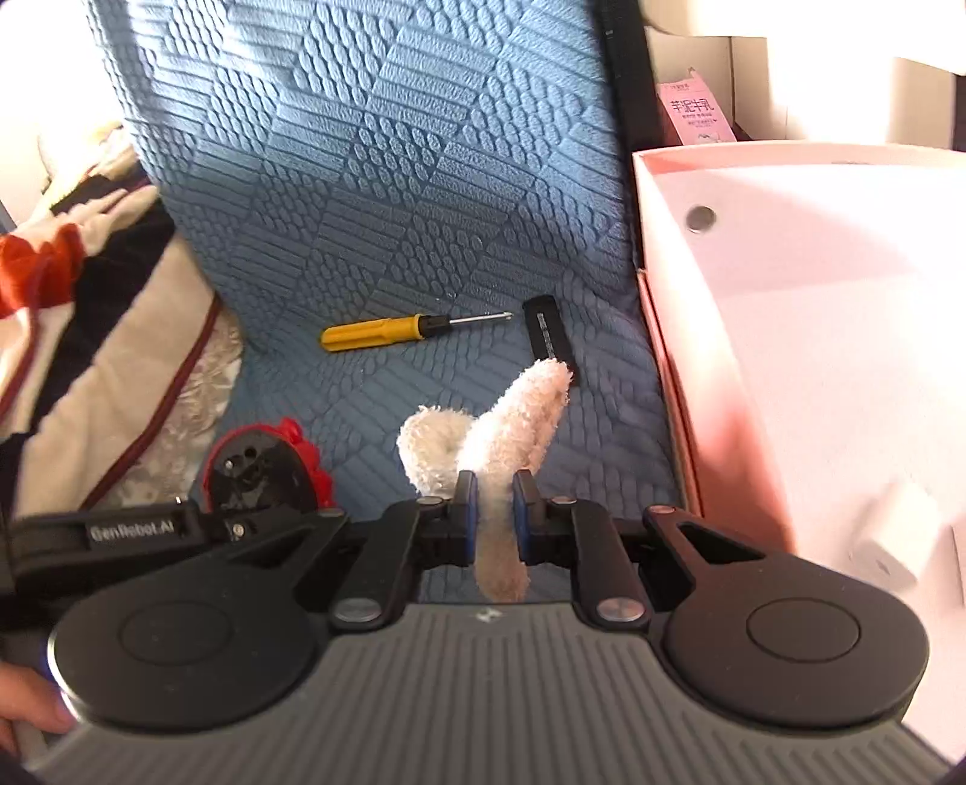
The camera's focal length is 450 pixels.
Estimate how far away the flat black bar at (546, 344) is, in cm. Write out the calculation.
Real span: about 2.5 cm
Edges: (532, 349), (567, 337)
Span in the image = sqrt((567 - 532)^2 + (349 - 337)^2) = 37 px
Depth = focal length * real span / span in the image = 450 * 2.5 / 37 = 30.4 cm
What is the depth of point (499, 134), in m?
0.246
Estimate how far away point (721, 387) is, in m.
0.136
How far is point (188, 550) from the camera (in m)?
0.122
